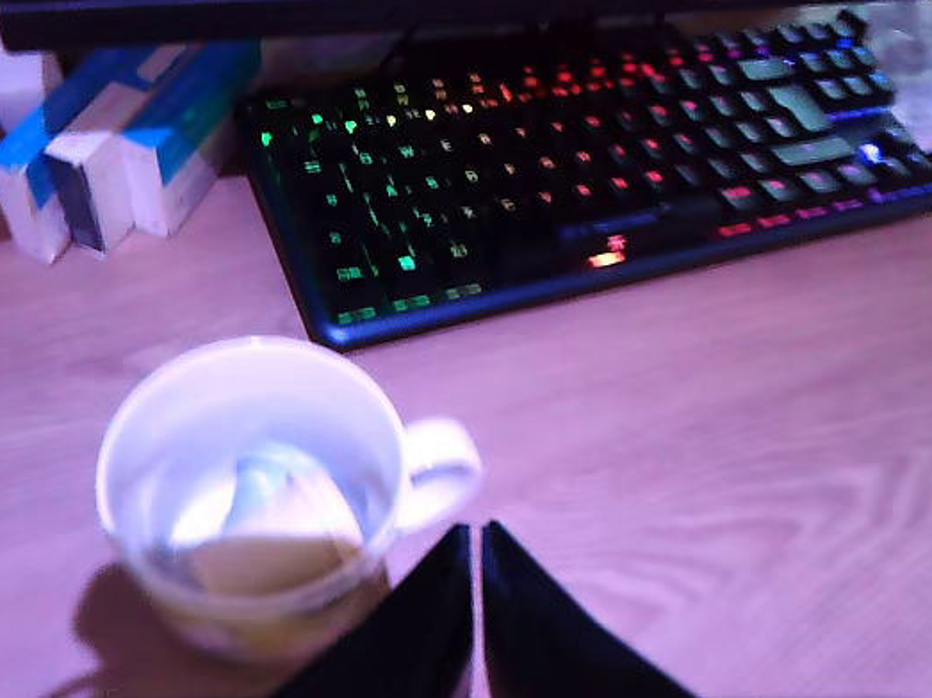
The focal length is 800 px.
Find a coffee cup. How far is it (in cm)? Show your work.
Pixel: (154, 426)
Endpoints: (150, 594), (371, 377)
Size in pixels = √((371 − 150)² + (594 − 377)²) = 310 px
Real size ≈ 8.2 cm
Depth = focal length × real size / size in pixels = 800 × 8.2 / 310 = 21.2 cm
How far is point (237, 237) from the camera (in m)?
0.363
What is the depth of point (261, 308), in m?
0.343
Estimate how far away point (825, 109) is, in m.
0.423
